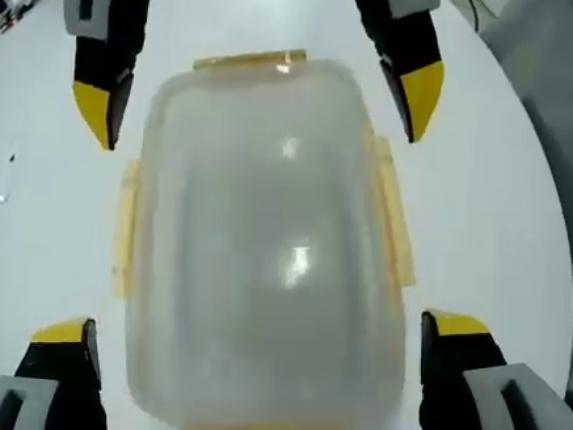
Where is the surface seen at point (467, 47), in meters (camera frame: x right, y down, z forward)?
(0.224, -0.189, 0.235)

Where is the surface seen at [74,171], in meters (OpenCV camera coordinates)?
(-0.191, -0.036, 0.196)

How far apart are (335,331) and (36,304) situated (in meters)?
0.246

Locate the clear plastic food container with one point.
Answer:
(272, 254)

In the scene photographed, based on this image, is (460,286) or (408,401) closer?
(408,401)

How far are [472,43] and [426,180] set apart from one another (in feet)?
0.752

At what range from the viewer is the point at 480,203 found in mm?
181

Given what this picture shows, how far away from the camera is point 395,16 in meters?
0.074

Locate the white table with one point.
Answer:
(3, 268)

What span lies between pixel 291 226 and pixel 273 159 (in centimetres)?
5.0

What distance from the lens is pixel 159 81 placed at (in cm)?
22.1

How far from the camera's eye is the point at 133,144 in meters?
0.201

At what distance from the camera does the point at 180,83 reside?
219 millimetres

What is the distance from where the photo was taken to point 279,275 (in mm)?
164

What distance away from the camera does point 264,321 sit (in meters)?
0.156

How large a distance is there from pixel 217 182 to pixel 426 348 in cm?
15.6

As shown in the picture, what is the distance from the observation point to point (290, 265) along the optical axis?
0.544ft

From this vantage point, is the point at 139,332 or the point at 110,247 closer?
the point at 139,332
